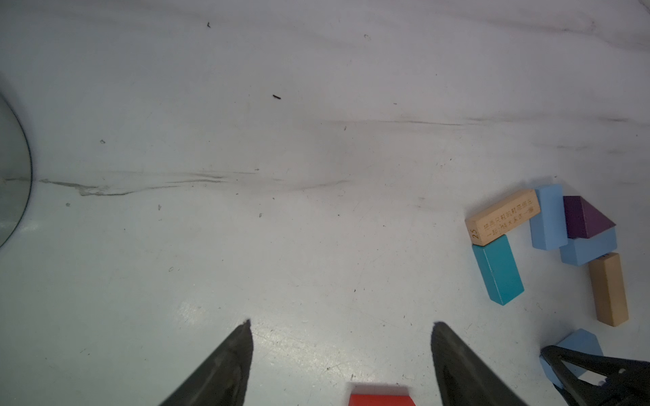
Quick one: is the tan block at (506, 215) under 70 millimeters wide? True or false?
True.
